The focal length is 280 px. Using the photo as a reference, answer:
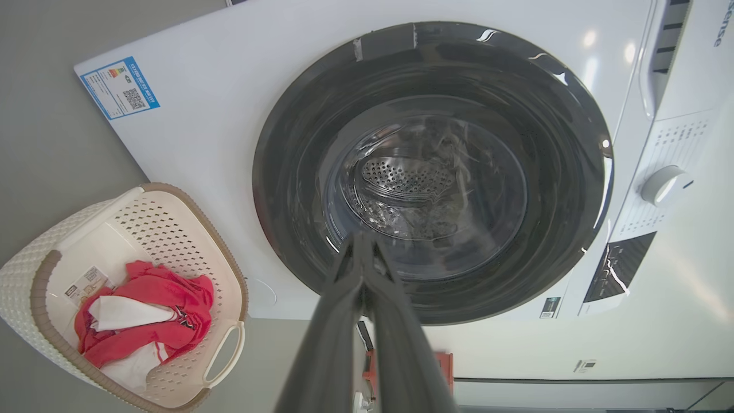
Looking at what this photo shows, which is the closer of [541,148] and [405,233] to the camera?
[541,148]

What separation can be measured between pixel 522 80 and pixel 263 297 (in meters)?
0.637

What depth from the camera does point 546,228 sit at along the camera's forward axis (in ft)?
1.240

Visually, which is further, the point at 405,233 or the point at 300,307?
the point at 300,307

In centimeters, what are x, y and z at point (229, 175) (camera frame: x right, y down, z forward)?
(-21.5, -3.5, 43.9)

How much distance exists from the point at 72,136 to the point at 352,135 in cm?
41.6

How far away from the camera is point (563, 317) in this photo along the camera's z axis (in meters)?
0.523

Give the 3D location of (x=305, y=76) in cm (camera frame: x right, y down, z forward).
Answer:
(-6.7, -13.5, 30.9)

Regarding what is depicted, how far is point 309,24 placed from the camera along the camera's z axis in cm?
29.9

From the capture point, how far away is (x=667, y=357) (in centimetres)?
85.4

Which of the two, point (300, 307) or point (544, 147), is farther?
point (300, 307)

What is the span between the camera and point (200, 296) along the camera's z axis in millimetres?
470

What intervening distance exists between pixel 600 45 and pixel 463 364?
152.0 centimetres

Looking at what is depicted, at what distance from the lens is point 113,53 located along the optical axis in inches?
13.85

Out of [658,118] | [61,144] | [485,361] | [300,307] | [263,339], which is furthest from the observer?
[485,361]

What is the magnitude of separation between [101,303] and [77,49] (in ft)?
1.252

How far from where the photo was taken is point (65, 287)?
362mm

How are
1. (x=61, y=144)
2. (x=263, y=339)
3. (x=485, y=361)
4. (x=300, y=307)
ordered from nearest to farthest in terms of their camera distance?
1. (x=61, y=144)
2. (x=300, y=307)
3. (x=263, y=339)
4. (x=485, y=361)

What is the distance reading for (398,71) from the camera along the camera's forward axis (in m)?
0.290

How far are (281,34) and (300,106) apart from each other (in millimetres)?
81

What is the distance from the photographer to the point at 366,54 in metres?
0.279

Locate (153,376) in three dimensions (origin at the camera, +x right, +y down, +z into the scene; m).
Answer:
(-0.327, 0.277, 0.411)

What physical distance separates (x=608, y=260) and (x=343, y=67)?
1.620 ft
